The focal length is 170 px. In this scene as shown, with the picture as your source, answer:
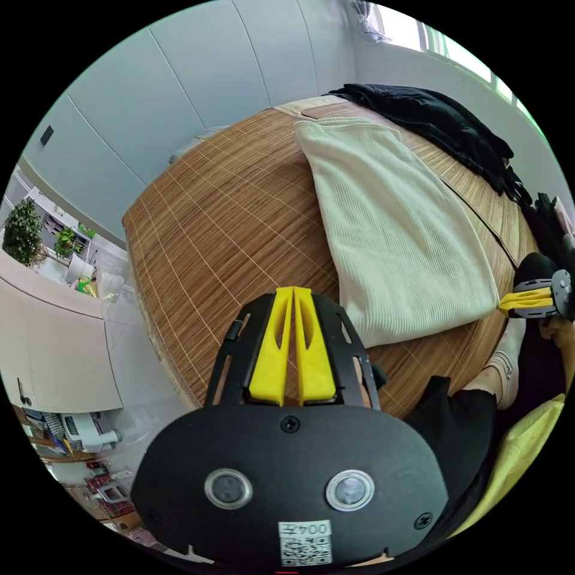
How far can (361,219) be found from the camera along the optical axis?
0.312 m

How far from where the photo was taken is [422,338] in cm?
25.8

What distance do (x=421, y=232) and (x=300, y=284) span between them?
0.286 m

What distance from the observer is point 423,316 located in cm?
23.2

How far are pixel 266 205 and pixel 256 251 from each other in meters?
0.136

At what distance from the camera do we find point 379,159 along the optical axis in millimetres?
323

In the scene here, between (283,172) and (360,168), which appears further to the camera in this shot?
(283,172)

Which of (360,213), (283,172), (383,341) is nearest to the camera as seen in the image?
(383,341)

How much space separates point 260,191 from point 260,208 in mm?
63

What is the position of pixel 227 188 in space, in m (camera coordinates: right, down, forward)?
(-0.194, -0.313, 0.432)

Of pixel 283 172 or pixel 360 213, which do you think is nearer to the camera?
pixel 360 213

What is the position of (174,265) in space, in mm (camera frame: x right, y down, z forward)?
(-309, -70, 381)

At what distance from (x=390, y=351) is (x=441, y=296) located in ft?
0.455

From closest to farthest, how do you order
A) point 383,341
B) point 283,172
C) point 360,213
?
point 383,341 → point 360,213 → point 283,172

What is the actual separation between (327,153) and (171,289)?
528 millimetres

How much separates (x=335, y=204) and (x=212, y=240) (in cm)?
30.2

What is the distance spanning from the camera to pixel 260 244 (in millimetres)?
359

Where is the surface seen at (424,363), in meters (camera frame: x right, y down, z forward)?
(0.257, 0.138, 0.246)

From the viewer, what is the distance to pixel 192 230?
404 millimetres

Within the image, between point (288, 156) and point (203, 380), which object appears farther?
point (288, 156)

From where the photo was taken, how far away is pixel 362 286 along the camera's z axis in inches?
10.27

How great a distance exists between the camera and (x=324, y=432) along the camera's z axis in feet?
0.143

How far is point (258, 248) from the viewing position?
0.357 m
